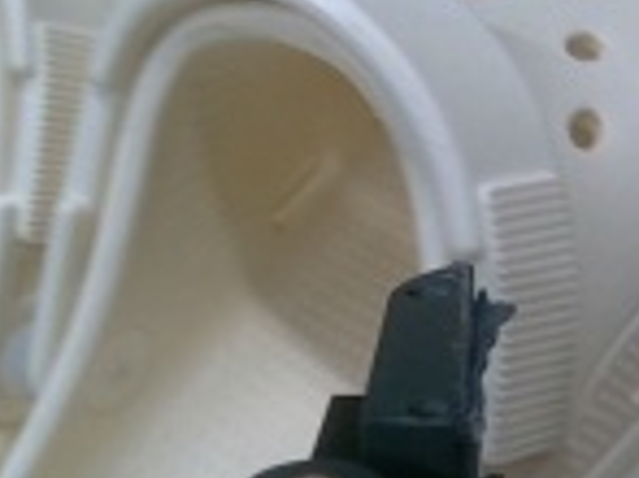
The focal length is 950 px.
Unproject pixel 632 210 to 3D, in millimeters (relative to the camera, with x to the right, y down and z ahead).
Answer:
(49, -5, 143)

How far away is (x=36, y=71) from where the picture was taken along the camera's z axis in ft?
0.562

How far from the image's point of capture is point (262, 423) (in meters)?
0.182

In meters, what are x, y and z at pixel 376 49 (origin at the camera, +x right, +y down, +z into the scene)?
(0.007, -0.023, 0.117)

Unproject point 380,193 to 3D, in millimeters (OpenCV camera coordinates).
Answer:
(14, -10, 203)

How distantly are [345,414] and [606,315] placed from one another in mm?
67

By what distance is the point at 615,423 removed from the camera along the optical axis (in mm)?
145

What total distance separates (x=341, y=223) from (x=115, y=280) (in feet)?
0.177

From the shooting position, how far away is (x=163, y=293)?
0.577ft

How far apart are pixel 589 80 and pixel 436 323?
0.267ft

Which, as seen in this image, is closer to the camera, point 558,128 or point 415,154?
point 415,154

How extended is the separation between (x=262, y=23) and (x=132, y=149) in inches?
1.34

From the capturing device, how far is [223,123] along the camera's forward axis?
0.170 meters

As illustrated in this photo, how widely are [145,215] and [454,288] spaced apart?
77 mm

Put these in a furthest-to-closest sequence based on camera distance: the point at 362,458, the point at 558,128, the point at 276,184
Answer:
the point at 276,184
the point at 558,128
the point at 362,458

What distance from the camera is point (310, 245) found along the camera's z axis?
19.9 centimetres

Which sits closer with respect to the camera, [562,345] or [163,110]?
[562,345]

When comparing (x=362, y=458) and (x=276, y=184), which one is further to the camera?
(x=276, y=184)

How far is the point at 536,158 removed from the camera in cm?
12.2

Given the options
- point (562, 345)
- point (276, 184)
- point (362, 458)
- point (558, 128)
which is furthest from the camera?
point (276, 184)

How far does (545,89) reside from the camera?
0.487 ft

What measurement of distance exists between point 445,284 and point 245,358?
95 millimetres

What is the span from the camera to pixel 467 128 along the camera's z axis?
0.116 m
